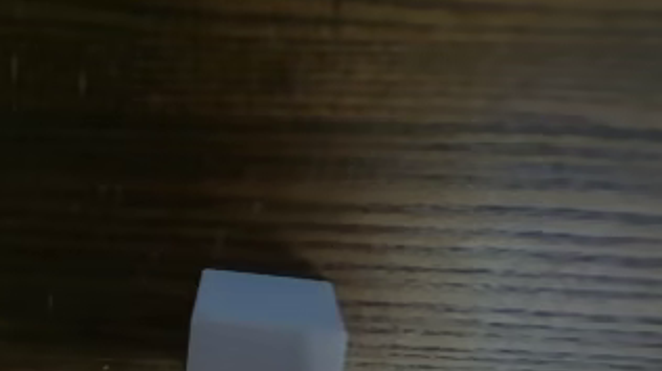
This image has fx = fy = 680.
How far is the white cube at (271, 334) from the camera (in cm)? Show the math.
Actual size ~ 2.5 cm
Edges: (191, 328), (344, 341)
Size in the image = sqrt((344 - 191)**2 + (341 - 328)**2) = 154 px
Depth = focal length * actual size / size in the image = 680 * 2.5 / 154 = 11.0 cm
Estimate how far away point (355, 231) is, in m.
0.134
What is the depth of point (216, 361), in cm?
11.3
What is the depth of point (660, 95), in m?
0.128
